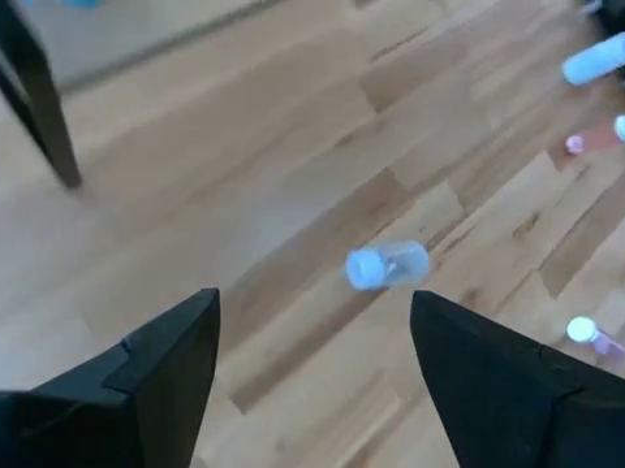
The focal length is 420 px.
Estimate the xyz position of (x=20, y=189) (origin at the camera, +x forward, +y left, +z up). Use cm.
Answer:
(26.6, 19.4, 3.0)

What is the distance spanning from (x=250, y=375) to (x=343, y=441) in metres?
0.098

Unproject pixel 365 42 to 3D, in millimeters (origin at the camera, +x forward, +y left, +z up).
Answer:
(399, -49, 180)

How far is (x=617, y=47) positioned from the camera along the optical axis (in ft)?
1.531

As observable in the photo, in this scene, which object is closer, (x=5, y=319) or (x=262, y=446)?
(x=5, y=319)

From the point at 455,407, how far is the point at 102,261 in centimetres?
26.3

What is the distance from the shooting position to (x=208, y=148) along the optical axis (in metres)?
0.324

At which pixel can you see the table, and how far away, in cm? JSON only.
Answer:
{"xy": [314, 312], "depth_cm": 34.6}

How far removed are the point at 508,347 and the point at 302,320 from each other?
273mm

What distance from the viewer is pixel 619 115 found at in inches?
21.71

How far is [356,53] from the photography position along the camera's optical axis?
392 millimetres

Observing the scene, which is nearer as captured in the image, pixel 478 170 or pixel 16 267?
pixel 16 267

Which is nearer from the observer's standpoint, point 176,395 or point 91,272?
point 176,395

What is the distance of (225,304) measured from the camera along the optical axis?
1.036ft

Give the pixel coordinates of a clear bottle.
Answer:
[388,264]

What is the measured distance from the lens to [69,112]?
0.933 ft

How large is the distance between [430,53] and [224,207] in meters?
0.268

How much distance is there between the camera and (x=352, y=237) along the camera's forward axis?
0.369m

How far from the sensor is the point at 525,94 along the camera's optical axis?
0.482 metres
